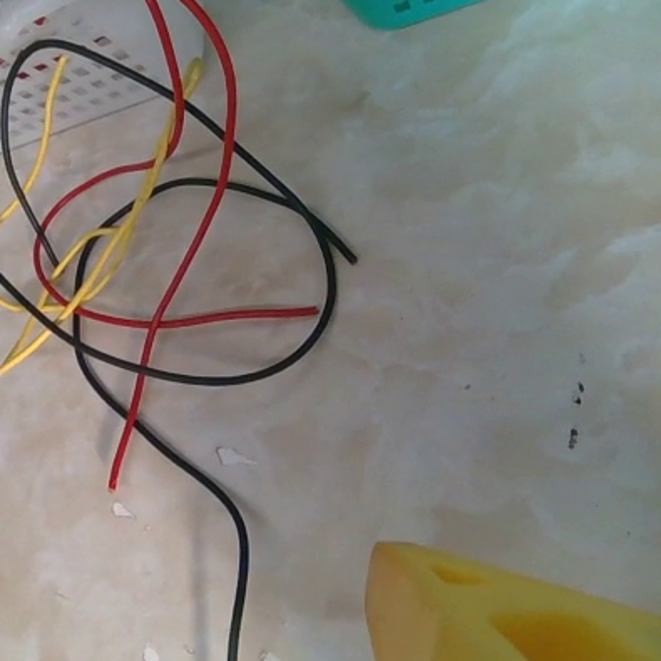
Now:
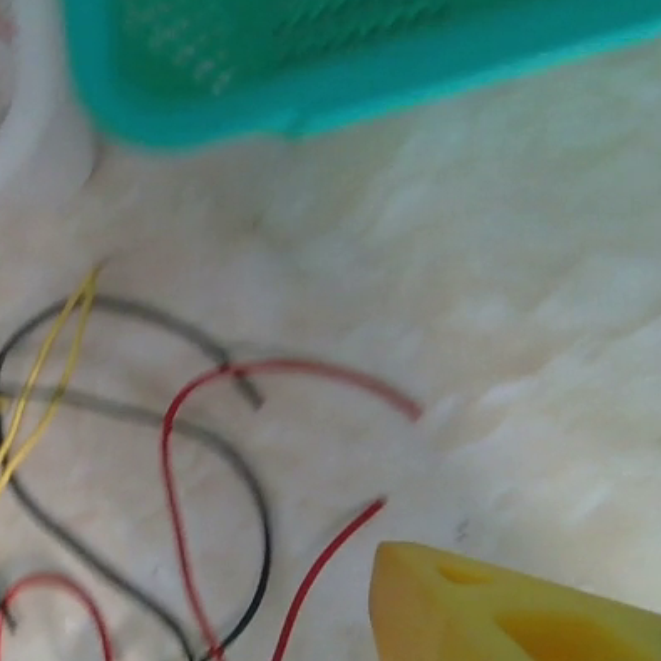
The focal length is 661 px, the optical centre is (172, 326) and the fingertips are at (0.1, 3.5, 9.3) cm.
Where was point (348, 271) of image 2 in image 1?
[456, 135]
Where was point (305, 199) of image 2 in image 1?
[411, 75]
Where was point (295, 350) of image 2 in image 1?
[392, 215]
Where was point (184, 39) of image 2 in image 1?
out of view
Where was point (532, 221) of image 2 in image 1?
out of view
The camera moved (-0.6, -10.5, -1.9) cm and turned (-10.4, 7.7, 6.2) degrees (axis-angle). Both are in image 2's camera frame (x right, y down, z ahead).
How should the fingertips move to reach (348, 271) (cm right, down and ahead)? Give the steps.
Same point in image 1: (456, 135)
Lens distortion: small
Without the rotation = (456, 135) rotated by (10.4, -7.7, -6.2) degrees = (344, -18)
Parallax in y = -18 - 271 = -289 px
Pixels from centre = -18 - 326 = -344 px
Depth = (focal length * move down - pixels from centre * move ahead) / parallax = (661 * (-10.5) - (-344) * (-1.9)) / (-289) = (-6940.5 - 653.6) / (-289) = -7594.1 / (-289) = 26.3 cm
Right of the camera = (x - centre x) * depth / focal length = (348 - 172) * 26.3 / 661 = 7.0 cm
Down from the camera = (y - centre y) * depth / focal length = (271 - 326) * 26.3 / 661 = -2.2 cm
From the fingertips = (right, down, depth) - fingertips = (7.0, -2.2, 26.3) - (0.1, 3.5, 9.3) = (6.9, -5.7, 17.0) cm
Would the fingertips close on that exact spot? no
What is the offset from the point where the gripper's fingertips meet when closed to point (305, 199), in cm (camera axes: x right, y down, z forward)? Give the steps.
Same point in image 1: (411, 75)
Lens distortion: small
Without the rotation = (411, 75) rotated by (10.4, -7.7, -6.2) degrees = (296, -83)
Parallax in y = -83 - 199 = -282 px
Pixels from centre = -83 - 326 = -409 px
Depth = (focal length * move down - pixels from centre * move ahead) / parallax = (661 * (-10.5) - (-409) * (-1.9)) / (-282) = (-6940.5 - 777.1) / (-282) = -7717.6 / (-282) = 27.4 cm
Right of the camera = (x - centre x) * depth / focal length = (305 - 172) * 27.4 / 661 = 5.5 cm
Down from the camera = (y - centre y) * depth / focal length = (199 - 326) * 27.4 / 661 = -5.3 cm
From the fingertips = (right, down, depth) - fingertips = (5.5, -5.3, 27.4) - (0.1, 3.5, 9.3) = (5.4, -8.8, 18.1) cm
Would the fingertips close on that exact spot? no
